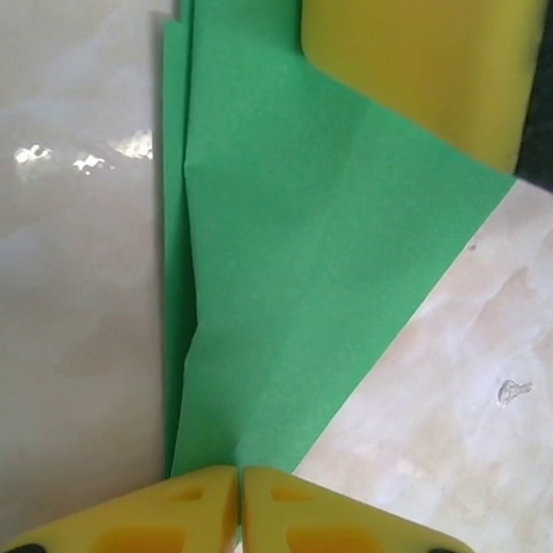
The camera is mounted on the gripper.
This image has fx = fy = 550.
- The thin bright green paper sheet at <333, 211>: lateral and vertical shift needed to align the TCP?
- 16 millimetres right, 44 millimetres up
- Distance from the jaw tips to the thin bright green paper sheet at <333, 211> along the approach axis?
- About 18 millimetres
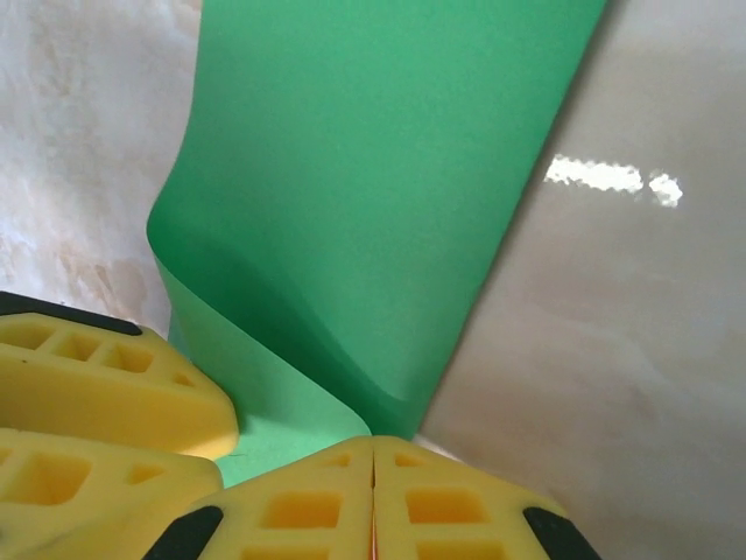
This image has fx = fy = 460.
- The green sheet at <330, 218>: lateral and vertical shift needed to align the TCP?
- 10 millimetres left, 42 millimetres up
- Distance from the jaw tips to the green sheet along the approach axis?
- About 28 millimetres
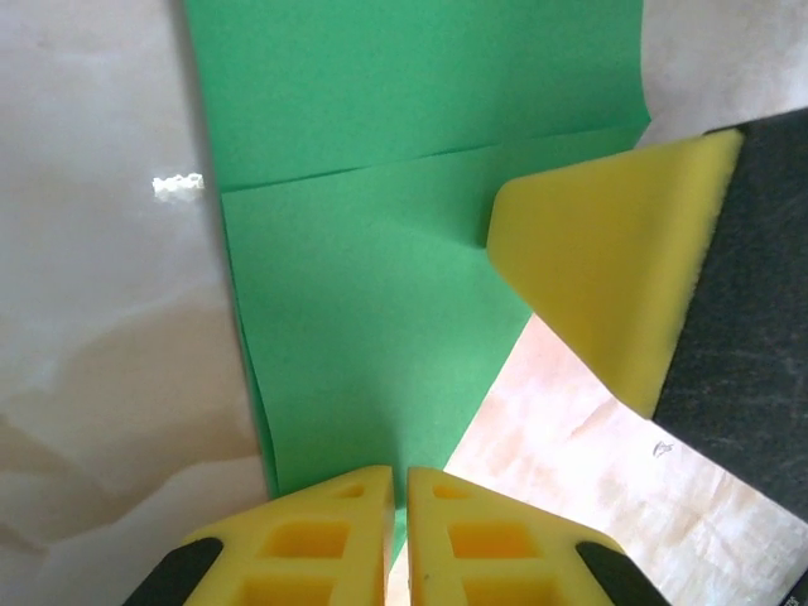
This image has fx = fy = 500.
- The green paper at <318, 87>: lateral and vertical shift needed to align the TCP?
- 11 millimetres left, 69 millimetres up
- Distance from the jaw tips to the green paper at <318, 87> along the approach axis?
- About 5 millimetres
